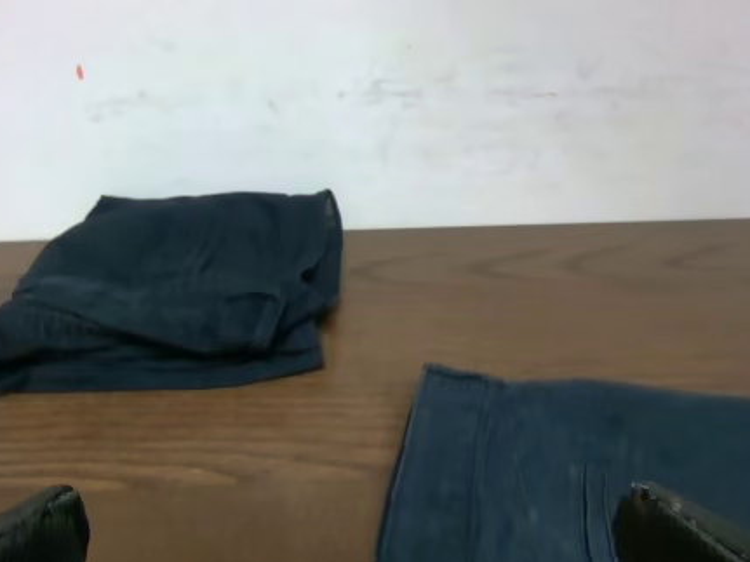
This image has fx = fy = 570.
[request] Left or right of the claw is the navy cloth seen at (x=173, y=298)?
Options: left | right
[reply] left
[request] Compute the lateral displacement of the navy garment seen at (x=526, y=454) from the center of the fingertips.
Options: right: 10 centimetres | left: 10 centimetres
[reply] right: 10 centimetres
